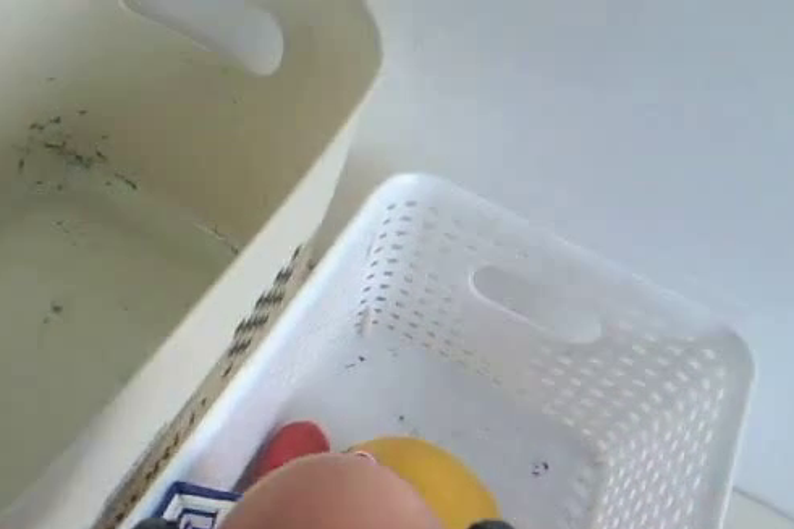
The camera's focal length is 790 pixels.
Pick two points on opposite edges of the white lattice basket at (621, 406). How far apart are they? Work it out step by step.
Physical size ≈ 14.5 cm
Edges: (278, 326), (729, 478)
Apparent size = √((729 − 278)² + (478 − 326)²) = 476 px
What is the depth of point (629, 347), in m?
0.300
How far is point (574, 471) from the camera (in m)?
0.336
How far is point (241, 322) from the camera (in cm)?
24.1
